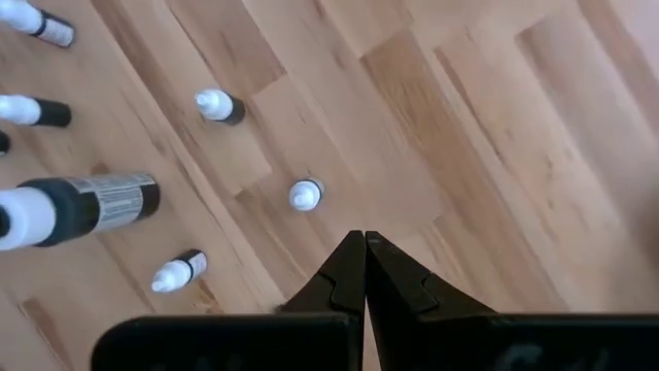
Scanning this photo from top to bottom, which of the tiny white-capped bottle at [181, 269] or the small white-capped bottle at [28, 111] do you reach last? Answer: the tiny white-capped bottle
To narrow the gap between the tiny white-capped bottle at [181, 269] and the small white-capped bottle at [28, 111] by nudging only the small white-capped bottle at [28, 111], which side of the small white-capped bottle at [28, 111] do you touch, left or right, in the camera's view? Answer: left
If you stood opposite the camera facing the lens, which side is the tiny white-capped bottle at [181, 269] on, left or right? Answer: right
If the right half of the photo were blacked out, could you still see the small white-capped bottle at [28, 111]? Answer: yes
